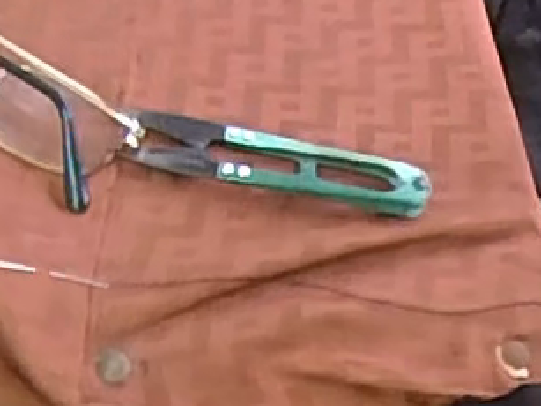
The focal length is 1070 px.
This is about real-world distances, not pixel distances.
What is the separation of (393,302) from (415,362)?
19 millimetres

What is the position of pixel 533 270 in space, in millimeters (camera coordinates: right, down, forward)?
(84, 21, 347)

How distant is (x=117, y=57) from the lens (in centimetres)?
37.4

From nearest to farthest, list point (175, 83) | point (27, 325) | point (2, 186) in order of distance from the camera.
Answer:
point (27, 325) < point (2, 186) < point (175, 83)

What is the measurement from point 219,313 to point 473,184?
0.330 feet

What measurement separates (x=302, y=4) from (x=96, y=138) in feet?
0.317

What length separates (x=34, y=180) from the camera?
0.339 m

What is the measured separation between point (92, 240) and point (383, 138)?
0.355ft

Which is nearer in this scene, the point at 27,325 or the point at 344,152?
the point at 27,325

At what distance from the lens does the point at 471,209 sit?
35.7 cm

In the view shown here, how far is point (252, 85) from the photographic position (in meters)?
0.376

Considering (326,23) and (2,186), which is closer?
(2,186)

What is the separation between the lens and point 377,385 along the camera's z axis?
0.314 m

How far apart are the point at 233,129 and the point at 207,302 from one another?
6.4 cm

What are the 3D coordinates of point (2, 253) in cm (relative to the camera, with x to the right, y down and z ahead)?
(-7.8, 1.5, 31.1)

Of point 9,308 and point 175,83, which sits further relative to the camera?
point 175,83

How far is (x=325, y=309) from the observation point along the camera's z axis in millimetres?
325

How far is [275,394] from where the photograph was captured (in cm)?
31.3

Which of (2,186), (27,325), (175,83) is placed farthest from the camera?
(175,83)

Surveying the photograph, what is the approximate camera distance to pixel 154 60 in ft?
1.228

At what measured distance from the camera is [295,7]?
1.295 ft

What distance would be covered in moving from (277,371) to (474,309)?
0.067 meters

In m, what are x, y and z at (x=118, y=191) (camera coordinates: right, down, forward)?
(-0.048, -0.004, 0.340)
